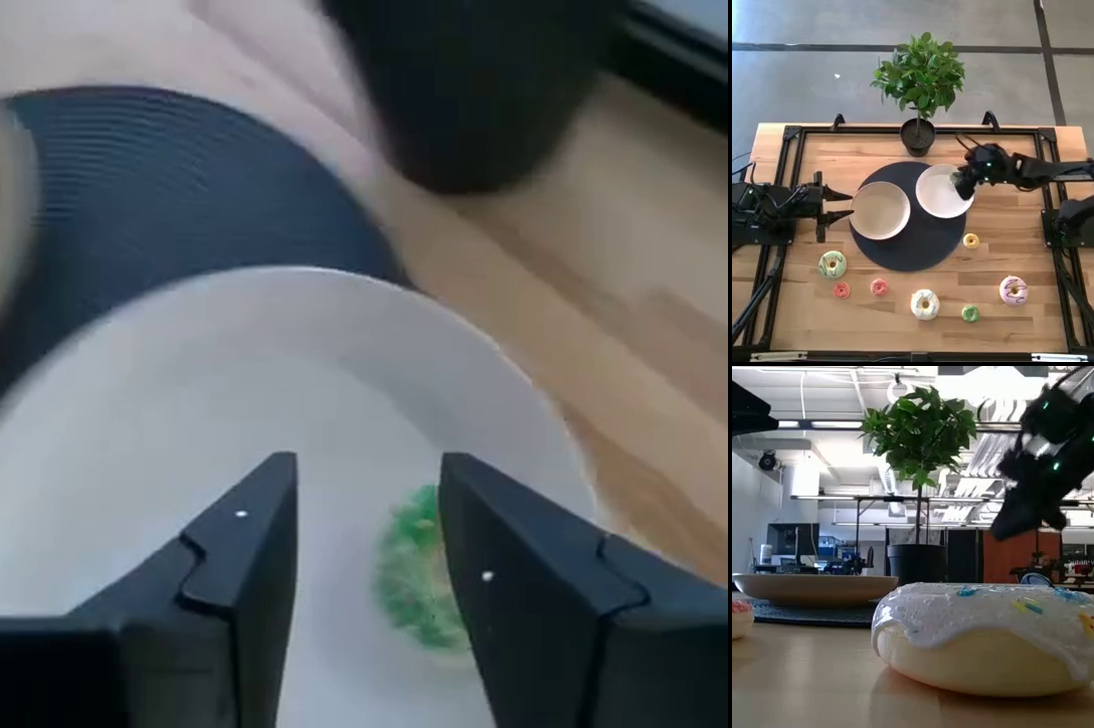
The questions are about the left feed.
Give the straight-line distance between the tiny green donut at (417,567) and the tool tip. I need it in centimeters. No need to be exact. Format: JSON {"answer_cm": 8}
